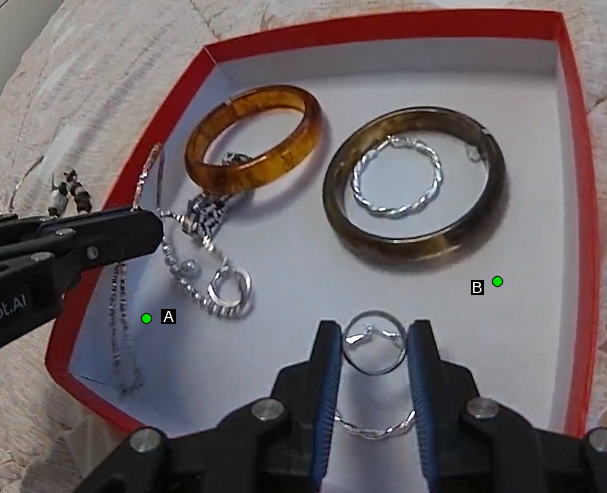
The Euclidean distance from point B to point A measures 16.0 cm.
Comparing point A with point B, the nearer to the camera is point B.
